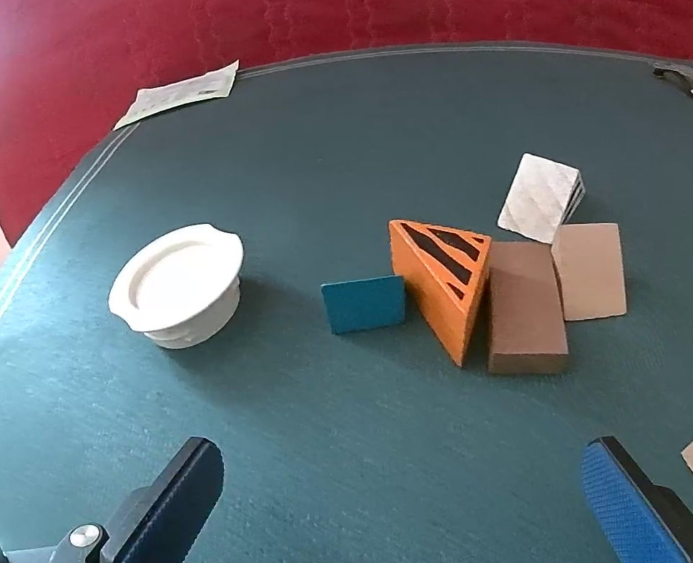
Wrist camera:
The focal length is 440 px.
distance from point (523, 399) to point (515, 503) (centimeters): 3.8
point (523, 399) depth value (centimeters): 13.7
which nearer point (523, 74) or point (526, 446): point (526, 446)
